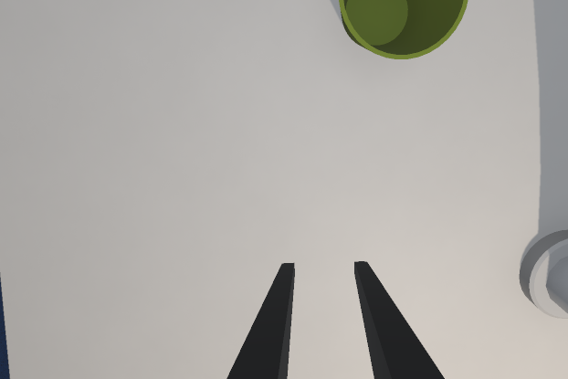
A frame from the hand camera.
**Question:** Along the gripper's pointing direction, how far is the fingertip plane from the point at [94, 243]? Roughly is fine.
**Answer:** Around 19cm to go.

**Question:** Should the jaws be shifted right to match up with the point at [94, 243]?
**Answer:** no

